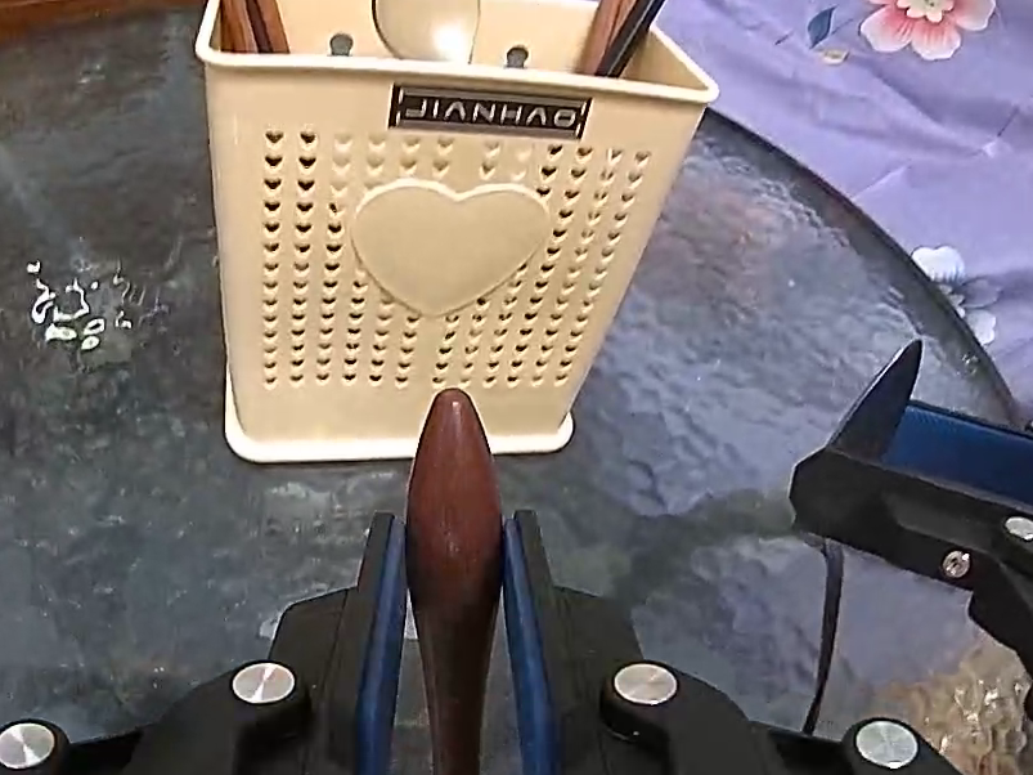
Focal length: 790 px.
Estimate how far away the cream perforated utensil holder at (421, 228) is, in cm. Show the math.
Real span ≈ 13.1 cm
Edges: (217, 223), (664, 201)
Span in the image = √((664 − 217)² + (223 − 201)²) = 448 px
Depth = focal length × real span ÷ span in the image = 790 × 13.1 ÷ 448 = 23.1 cm
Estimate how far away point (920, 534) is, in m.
0.122
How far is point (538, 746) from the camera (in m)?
0.075
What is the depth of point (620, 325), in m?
0.377
